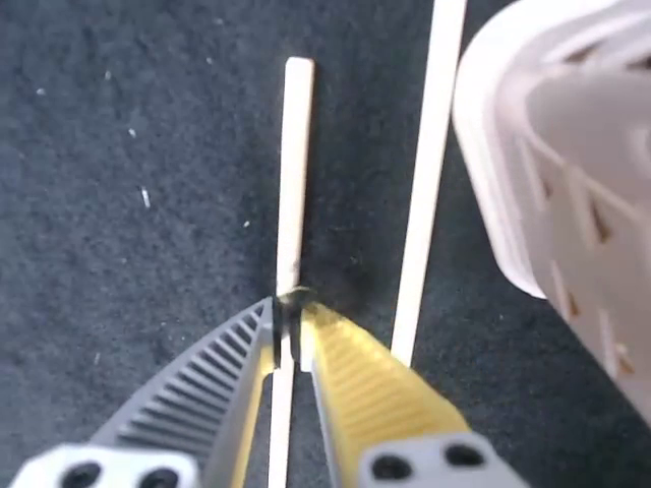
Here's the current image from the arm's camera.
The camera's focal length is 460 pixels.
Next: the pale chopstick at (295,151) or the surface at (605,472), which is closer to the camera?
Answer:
the pale chopstick at (295,151)
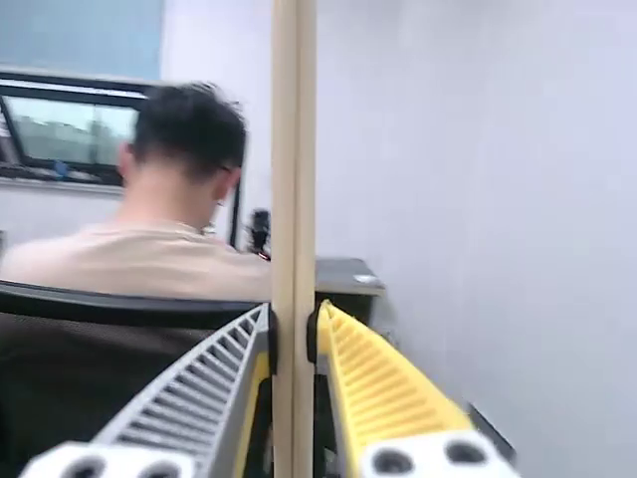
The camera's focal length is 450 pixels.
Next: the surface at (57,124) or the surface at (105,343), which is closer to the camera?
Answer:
the surface at (105,343)
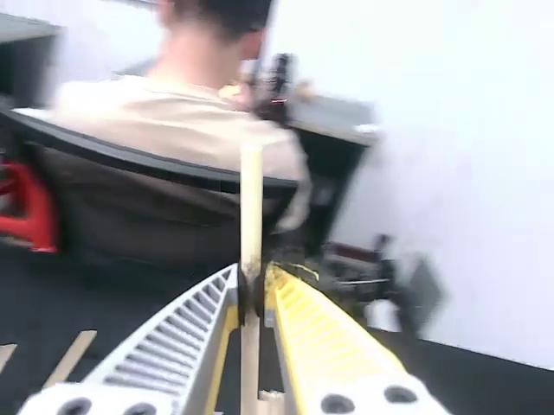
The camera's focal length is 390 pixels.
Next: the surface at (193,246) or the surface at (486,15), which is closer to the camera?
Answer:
the surface at (193,246)
